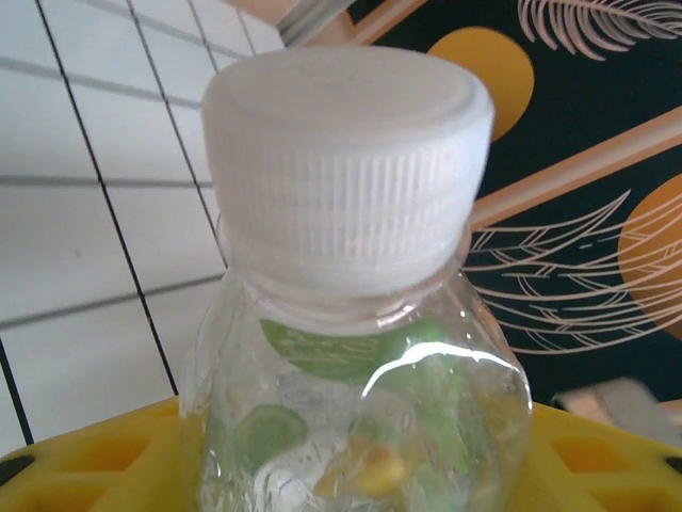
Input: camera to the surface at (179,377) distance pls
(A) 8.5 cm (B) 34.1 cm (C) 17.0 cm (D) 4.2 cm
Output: B
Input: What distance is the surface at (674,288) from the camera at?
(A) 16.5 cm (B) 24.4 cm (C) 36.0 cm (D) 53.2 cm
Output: D
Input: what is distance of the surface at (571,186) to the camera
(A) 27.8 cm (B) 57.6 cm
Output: B
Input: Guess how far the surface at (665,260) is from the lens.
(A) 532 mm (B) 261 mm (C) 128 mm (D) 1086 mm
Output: A
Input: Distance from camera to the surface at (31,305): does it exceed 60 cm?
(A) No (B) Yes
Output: A
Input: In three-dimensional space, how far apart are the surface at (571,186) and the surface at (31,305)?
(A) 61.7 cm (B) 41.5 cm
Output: A
